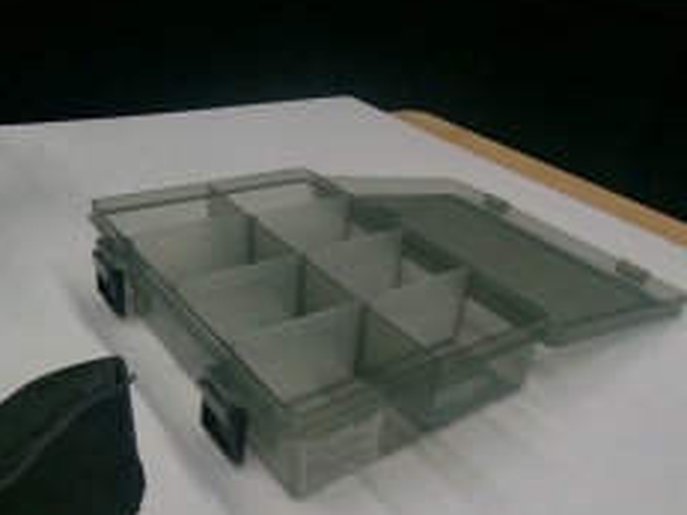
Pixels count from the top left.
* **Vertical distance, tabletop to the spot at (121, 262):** 3.1 cm.
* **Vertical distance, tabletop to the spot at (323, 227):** 2.7 cm.
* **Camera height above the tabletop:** 18.1 cm.
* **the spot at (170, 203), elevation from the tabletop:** 3.6 cm.
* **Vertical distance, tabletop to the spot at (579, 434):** 0.0 cm.
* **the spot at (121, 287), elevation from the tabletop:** 1.9 cm.
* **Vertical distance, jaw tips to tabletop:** 11.5 cm.
